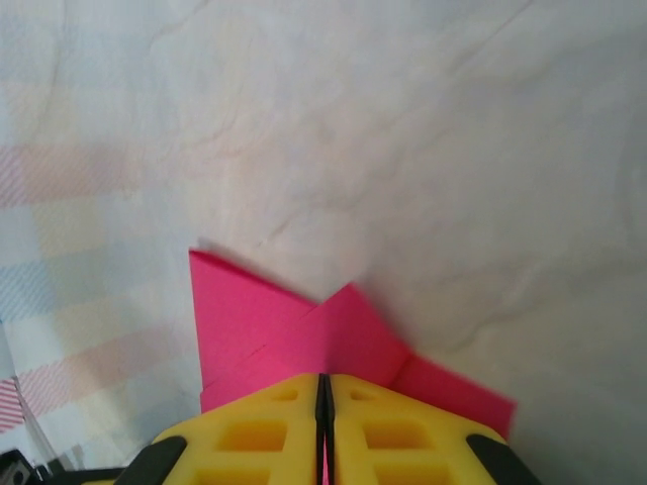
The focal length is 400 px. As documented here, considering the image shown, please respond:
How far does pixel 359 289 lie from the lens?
0.082 meters

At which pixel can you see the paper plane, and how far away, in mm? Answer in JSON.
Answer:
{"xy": [293, 322], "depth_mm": 97}

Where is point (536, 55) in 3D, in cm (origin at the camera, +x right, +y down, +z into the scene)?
(2.9, -2.5, 5.2)

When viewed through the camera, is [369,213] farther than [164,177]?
No

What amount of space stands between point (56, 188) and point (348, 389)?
0.216m

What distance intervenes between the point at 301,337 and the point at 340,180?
40mm

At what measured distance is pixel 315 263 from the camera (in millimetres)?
89

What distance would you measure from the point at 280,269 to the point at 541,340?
59mm

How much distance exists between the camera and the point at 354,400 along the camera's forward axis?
0.247 ft

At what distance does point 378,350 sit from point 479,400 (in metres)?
0.021

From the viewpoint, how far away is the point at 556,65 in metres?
0.050

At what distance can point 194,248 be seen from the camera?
126 millimetres

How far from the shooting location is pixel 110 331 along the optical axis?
0.688ft

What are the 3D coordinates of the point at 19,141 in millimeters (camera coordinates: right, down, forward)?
(-192, -66, 252)

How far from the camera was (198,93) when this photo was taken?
10.6cm

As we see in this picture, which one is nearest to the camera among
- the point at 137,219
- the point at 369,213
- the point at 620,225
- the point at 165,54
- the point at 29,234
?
the point at 620,225

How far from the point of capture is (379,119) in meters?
0.070

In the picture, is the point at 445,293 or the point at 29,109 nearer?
the point at 445,293
